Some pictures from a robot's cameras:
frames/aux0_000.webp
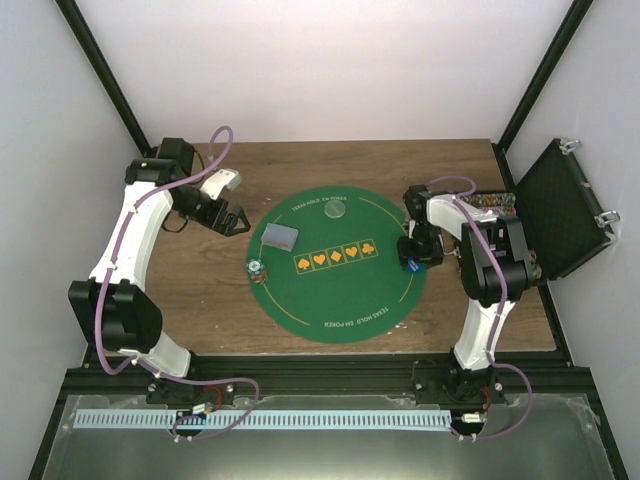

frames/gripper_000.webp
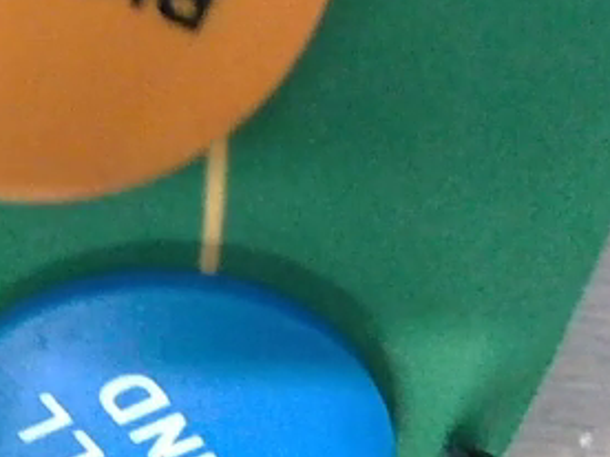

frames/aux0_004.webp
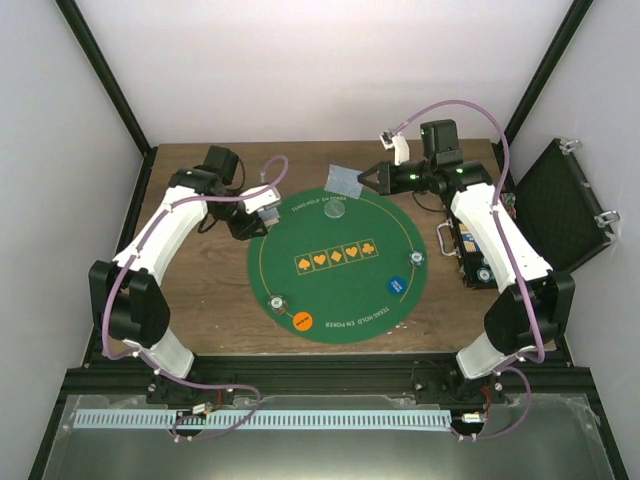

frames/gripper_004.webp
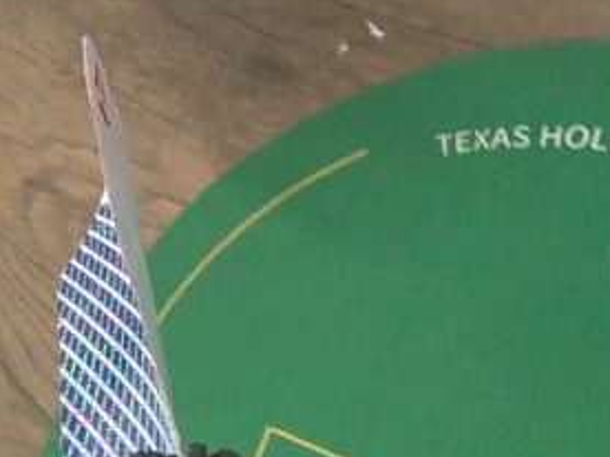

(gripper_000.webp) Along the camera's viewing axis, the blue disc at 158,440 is 0.086 m out.
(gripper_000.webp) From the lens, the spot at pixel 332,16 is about 0.069 m away.
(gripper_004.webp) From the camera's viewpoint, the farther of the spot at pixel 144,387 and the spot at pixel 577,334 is the spot at pixel 577,334.
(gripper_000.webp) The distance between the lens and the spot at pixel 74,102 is 0.067 m.
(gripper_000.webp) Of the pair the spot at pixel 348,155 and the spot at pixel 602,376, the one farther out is the spot at pixel 602,376.
